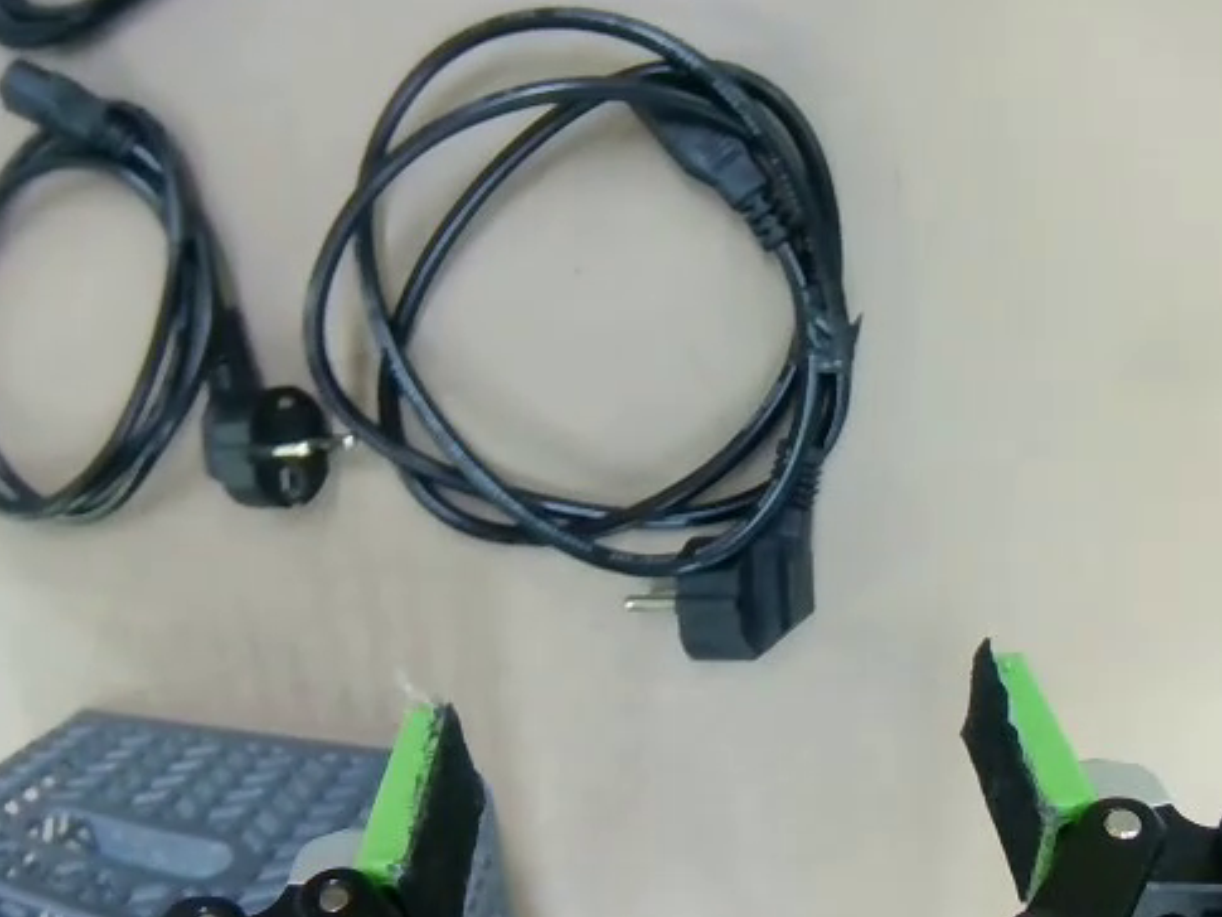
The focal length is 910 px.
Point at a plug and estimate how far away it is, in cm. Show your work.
Location: (739, 605)
Edges: (722, 566), (767, 647)
Apparent size = √((767 − 722)² + (647 − 566)²) = 93 px
Physical size ≈ 2.7 cm
Distance from the camera = focal length × physical size ÷ apparent size = 910 × 2.7 ÷ 93 = 26.4 cm
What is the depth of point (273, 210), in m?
0.26
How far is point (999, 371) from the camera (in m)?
0.27
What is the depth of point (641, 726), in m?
0.30
